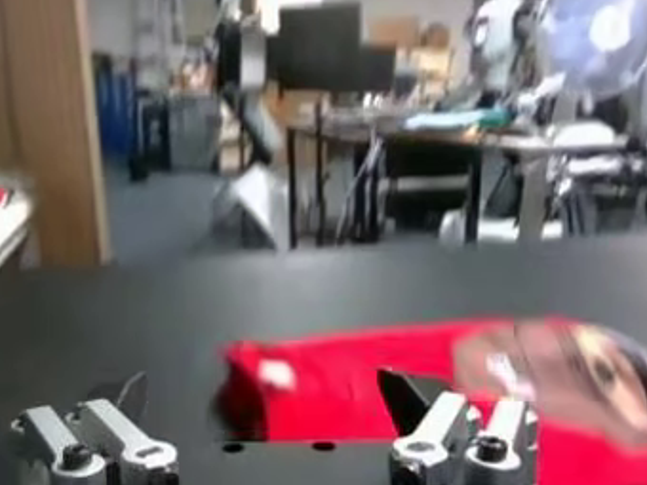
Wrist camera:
Question: At what distance from the camera does the surface at (278, 204) appear (cm)? Tell me briefly.
Answer: That's 361 cm.

Question: At what distance from the camera does the surface at (54, 168) appear (cm)? Tell me briefly.
Answer: That's 118 cm.

Question: At what distance from the camera does the surface at (202, 212) appear (cm)? Tell me briefly.
Answer: That's 458 cm.

Question: At what distance from the camera does the surface at (640, 128) appear (cm)? Tell me briefly.
Answer: That's 216 cm.

Question: At what distance from the camera does the surface at (453, 200) appear (cm)? Tell me briefly.
Answer: That's 426 cm.

Question: At what distance from the camera does the surface at (204, 147) appear (cm)? Tell me briefly.
Answer: That's 635 cm.

